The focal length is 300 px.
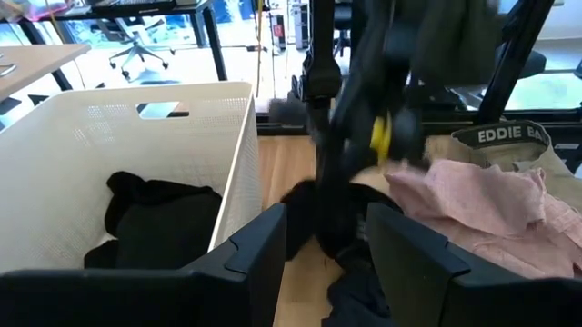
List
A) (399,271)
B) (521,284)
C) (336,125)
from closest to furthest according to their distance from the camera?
(521,284), (399,271), (336,125)

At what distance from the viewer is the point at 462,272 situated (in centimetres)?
5.8

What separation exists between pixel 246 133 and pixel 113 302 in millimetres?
315

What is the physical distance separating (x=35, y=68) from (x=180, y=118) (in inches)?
39.00

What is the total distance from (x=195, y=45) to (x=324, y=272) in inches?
130.56

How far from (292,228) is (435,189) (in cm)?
20.4

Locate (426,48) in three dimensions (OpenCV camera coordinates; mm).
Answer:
(90, -80, 197)

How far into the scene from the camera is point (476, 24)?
0.634 feet

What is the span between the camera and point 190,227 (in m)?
0.443

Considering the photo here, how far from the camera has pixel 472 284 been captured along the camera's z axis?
5.1 centimetres

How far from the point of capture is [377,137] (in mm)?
263

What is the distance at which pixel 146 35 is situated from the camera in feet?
9.847

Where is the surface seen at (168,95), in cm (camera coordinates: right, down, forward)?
(-18.4, -10.5, 43.3)

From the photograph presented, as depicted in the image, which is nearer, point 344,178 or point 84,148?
point 344,178

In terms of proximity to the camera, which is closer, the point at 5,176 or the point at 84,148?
the point at 5,176

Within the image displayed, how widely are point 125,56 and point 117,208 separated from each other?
10.151ft

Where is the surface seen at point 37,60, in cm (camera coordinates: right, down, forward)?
(-96.3, -40.1, 109.7)

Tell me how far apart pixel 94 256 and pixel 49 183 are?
0.121m

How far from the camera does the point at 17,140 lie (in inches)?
14.30

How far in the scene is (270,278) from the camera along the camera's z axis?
7.9 cm

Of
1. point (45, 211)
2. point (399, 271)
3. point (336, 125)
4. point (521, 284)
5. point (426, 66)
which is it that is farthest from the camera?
point (45, 211)

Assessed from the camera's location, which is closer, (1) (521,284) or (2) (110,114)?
(1) (521,284)

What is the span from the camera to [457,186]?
0.373 m
